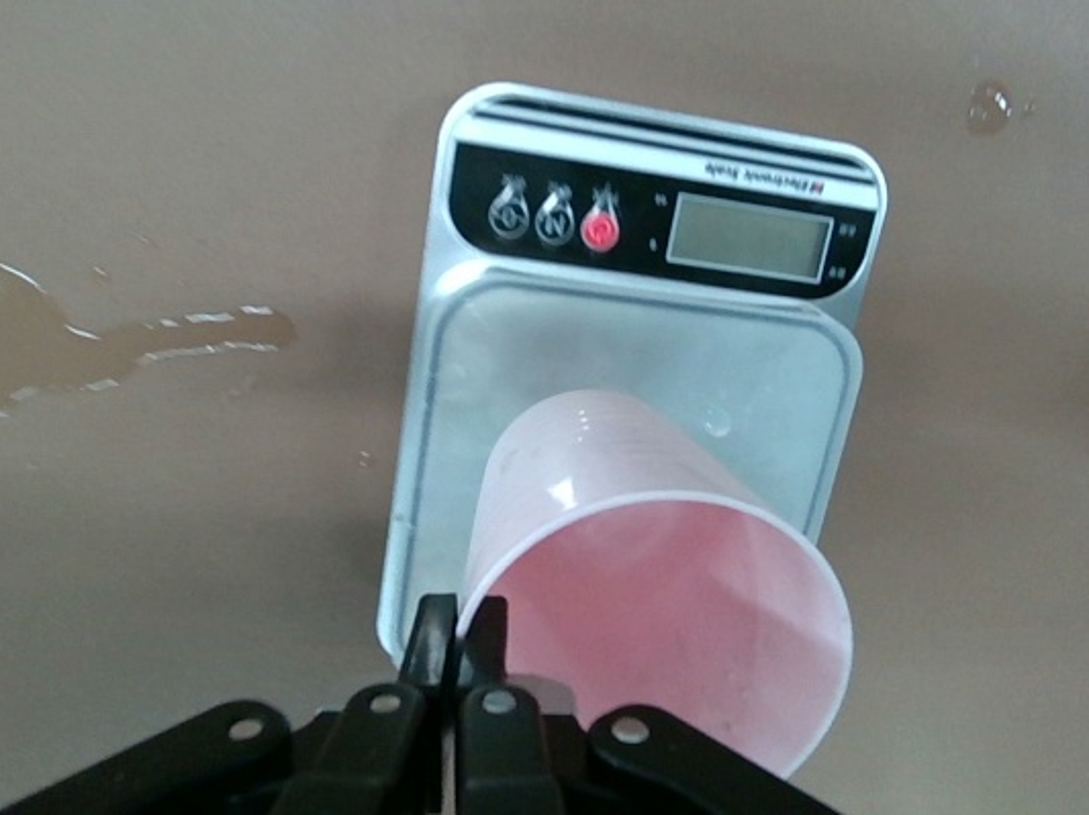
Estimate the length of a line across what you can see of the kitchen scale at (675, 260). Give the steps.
Physical span ≈ 14.1 cm
Edges: (411, 365), (845, 427)
Span in pixels = sqrt((845 - 411)^2 + (427 - 365)^2) = 438 px
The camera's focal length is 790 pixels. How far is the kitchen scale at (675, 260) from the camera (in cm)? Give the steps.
Depth = focal length * physical span / span in pixels = 790 * 14.1 / 438 = 25.4 cm
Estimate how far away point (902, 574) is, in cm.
32.8
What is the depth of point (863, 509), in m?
0.315
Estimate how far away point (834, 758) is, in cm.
35.3
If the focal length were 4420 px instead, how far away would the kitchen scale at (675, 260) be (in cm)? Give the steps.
Depth = focal length * physical span / span in pixels = 4420 * 14.1 / 438 = 142.3 cm
